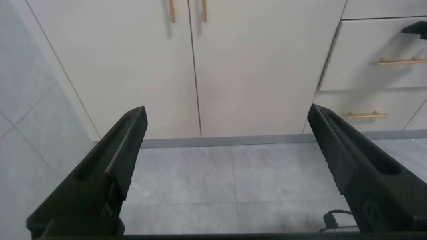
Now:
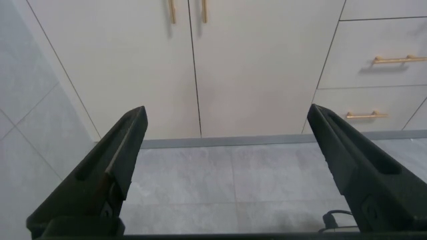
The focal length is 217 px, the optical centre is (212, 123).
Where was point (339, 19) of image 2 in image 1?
[341, 18]
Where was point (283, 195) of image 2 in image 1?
[283, 195]
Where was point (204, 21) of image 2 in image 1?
[204, 20]
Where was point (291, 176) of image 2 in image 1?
[291, 176]
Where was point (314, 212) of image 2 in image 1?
[314, 212]
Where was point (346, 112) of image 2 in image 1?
[347, 112]
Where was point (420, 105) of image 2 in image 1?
[421, 105]
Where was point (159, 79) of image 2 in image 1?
[159, 78]
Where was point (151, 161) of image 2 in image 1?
[151, 160]
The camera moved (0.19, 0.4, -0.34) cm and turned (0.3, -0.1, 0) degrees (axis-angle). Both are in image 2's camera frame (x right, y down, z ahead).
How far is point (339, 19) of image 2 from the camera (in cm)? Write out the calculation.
In image 1: (341, 18)
Lens distortion: small
With the camera's turn undone = (341, 18) rotated by (-0.3, 0.1, 0) degrees = (341, 19)
Shift in x = 341 - 339 = 2 px, too small to triangulate
Estimated depth ≈ 60.2 cm
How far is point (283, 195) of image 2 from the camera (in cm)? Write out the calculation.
In image 1: (283, 195)
Lens distortion: small
With the camera's turn undone = (283, 195) rotated by (-0.3, 0.1, 0) degrees = (284, 196)
Shift in x = 284 - 283 = 1 px, too small to triangulate
Estimated depth ≈ 84.7 cm
